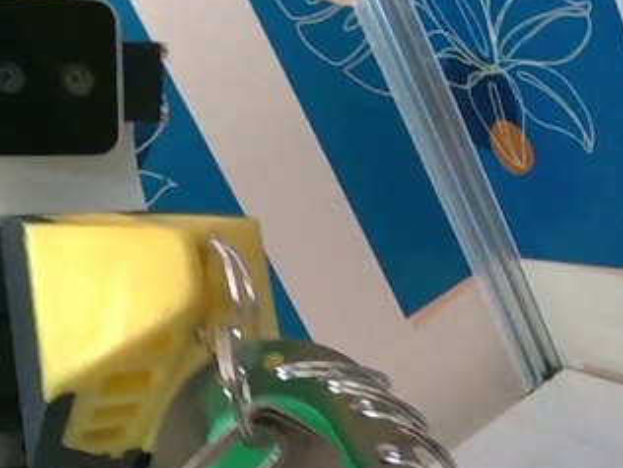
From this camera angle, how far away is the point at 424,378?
89.2cm

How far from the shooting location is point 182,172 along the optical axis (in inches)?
30.57

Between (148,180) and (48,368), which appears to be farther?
(148,180)

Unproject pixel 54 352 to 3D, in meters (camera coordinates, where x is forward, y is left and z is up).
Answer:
(0.137, 0.047, -0.021)

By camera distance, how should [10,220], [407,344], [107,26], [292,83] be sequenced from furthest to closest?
[407,344], [292,83], [107,26], [10,220]

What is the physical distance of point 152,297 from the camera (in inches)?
5.23

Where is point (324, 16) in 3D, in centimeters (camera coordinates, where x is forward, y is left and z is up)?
(82.7, -1.2, 22.1)

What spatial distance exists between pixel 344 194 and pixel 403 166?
77 millimetres

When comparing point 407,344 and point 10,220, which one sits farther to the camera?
point 407,344

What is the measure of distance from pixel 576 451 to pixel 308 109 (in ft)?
1.414

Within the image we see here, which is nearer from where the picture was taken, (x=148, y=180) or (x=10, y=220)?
(x=10, y=220)

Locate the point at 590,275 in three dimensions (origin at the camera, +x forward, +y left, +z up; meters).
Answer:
(0.793, -0.279, -0.043)

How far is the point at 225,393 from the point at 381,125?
2.454 ft

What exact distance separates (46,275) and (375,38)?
74.0 cm

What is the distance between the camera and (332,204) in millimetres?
839

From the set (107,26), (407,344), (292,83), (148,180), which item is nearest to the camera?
(107,26)

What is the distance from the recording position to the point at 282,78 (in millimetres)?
813

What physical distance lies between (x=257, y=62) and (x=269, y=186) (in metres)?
0.124

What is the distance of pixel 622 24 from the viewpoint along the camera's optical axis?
2.017ft

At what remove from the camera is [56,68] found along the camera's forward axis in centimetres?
20.5

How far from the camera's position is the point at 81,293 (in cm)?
13.8

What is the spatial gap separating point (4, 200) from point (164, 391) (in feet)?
0.291

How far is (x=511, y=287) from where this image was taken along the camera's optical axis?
2.967 ft
